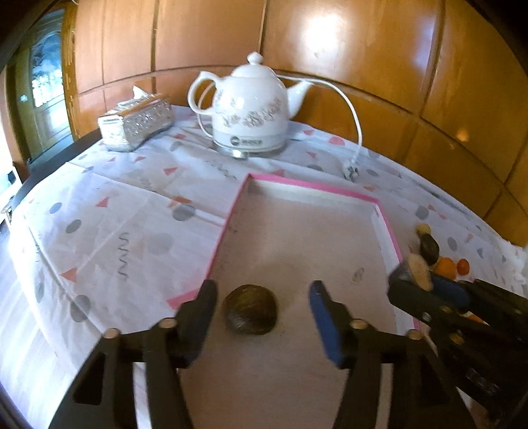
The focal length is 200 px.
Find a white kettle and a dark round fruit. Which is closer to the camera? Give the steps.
White kettle: pixel (251, 109), depth: about 29.0 cm
Dark round fruit: pixel (249, 313), depth: about 13.8 cm
Depths: 13.8 < 29.0
Answer: dark round fruit
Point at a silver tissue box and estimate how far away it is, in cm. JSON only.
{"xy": [135, 120], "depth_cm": 33.4}
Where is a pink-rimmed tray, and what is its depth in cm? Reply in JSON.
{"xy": [330, 231], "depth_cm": 23.7}
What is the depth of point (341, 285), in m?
0.19
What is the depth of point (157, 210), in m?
0.24
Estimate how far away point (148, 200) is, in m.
0.25
